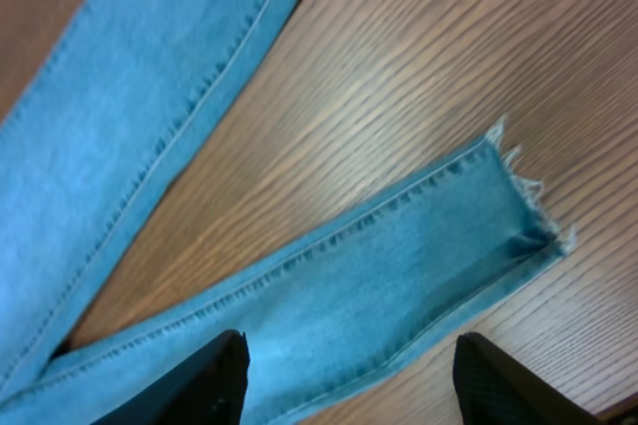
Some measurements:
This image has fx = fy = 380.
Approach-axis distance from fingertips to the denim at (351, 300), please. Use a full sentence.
Projected onto the approach axis, the distance from the fingertips to the denim at (351, 300) comes to 21.9 cm.
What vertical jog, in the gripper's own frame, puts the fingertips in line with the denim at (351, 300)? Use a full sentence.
In the end effector's frame, the vertical correction needed to align with the denim at (351, 300) is 15.4 cm down.
